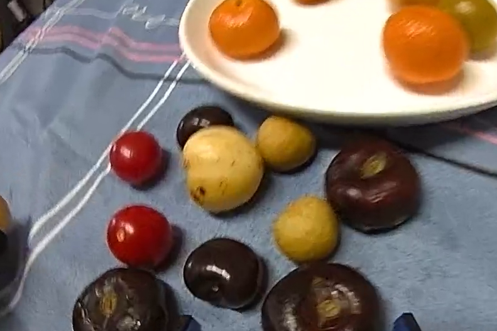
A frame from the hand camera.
<question>Is the yellow fruit seen at (x=288, y=143) more than 0.017 m in width?</question>
<answer>yes</answer>
<question>Where along the depth axis is the dark fruit seen at (x=322, y=311), counting from the camera?</question>
<answer>about 0.133 m</answer>
<question>For my depth test, please say which of the plate and the yellow fruit seen at (x=288, y=143) is the farther object.</question>
<answer>the plate</answer>
